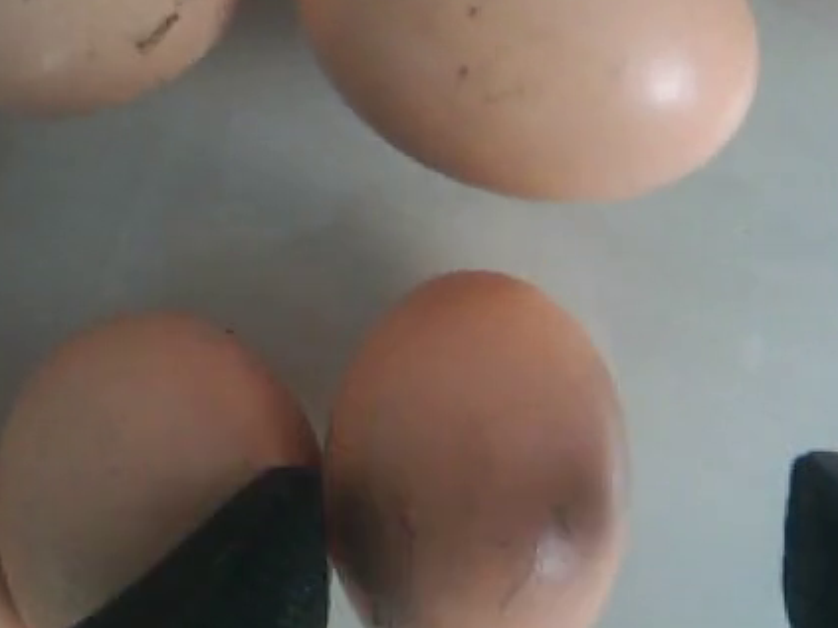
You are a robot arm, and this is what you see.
How far laterally do the gripper fingers have to travel to be aligned with the faintly speckled brown egg at (x=153, y=417)? Give it in meters. Return JSON. Positive means right.
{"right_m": -0.049}
From the gripper's perspective, how far above or below its aim is the faintly speckled brown egg at (x=153, y=417)? Give it in meters. Return JSON. Use signs: + is down.
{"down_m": -0.013}
find the forward offset of the faintly speckled brown egg at (x=153, y=417) from the fingertips along the gripper's axis
Give it in meters. Return JSON.
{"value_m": 0.007}
